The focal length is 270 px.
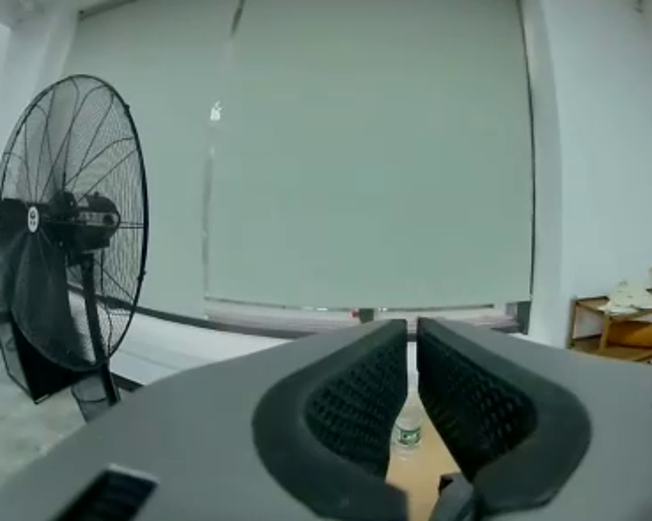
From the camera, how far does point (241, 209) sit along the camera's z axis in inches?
62.11

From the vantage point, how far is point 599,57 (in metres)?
0.773

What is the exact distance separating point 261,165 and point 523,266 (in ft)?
5.493

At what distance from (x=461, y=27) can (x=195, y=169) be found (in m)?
1.910

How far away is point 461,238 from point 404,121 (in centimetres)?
75.6

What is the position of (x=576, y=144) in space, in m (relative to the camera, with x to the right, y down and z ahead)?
(1.347, -0.582, 0.946)

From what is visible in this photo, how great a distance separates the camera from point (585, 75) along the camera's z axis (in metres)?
0.835

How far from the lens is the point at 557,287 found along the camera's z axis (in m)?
1.132

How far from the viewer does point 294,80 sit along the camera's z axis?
1.392 metres

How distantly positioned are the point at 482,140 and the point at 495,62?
1.857 feet

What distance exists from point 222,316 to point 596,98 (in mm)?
2697

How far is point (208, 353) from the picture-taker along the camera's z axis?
1583 mm

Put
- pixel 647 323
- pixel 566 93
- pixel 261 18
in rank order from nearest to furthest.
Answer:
pixel 647 323, pixel 566 93, pixel 261 18

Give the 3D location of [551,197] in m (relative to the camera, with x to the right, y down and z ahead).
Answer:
(1.229, -0.294, 1.109)

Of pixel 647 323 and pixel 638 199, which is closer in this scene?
pixel 647 323

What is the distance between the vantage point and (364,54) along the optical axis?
128.7 cm

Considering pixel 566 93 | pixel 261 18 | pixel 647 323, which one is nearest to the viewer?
pixel 647 323

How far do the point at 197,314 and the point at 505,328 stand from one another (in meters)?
1.969

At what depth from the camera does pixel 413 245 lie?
143.7 cm

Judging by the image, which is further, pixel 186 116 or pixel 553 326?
pixel 186 116

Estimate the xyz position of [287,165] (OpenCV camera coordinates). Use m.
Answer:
(-0.230, -0.517, 1.484)

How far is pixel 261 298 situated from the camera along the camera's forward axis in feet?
5.415
